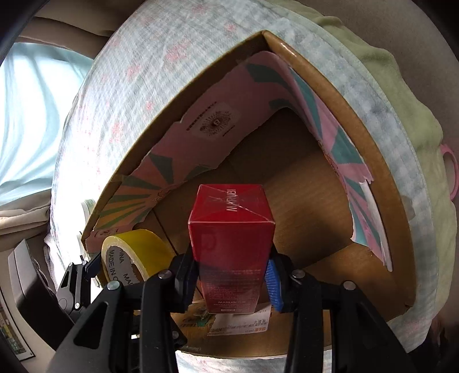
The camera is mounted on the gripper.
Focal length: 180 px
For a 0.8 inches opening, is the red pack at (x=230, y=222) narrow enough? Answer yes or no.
no

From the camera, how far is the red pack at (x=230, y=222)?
Depth: 0.08 metres.

